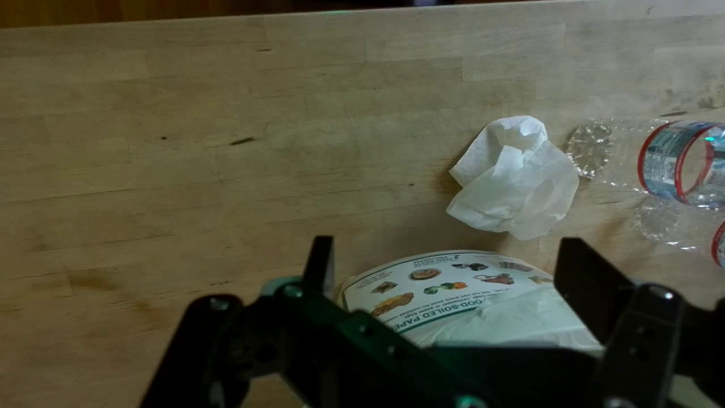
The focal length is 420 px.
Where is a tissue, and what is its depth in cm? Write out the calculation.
Pixel: (514, 173)
Opposite edges: (469, 147), (560, 219)
Size in pixels = sqrt((560 - 469)^2 + (219 - 147)^2) = 116 px
Real size ≈ 11.2 cm
Distance = focal length * real size / size in pixels = 420 * 11.2 / 116 = 40.6 cm
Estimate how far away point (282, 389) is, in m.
0.439
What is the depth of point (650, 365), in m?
0.081
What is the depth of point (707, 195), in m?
0.302
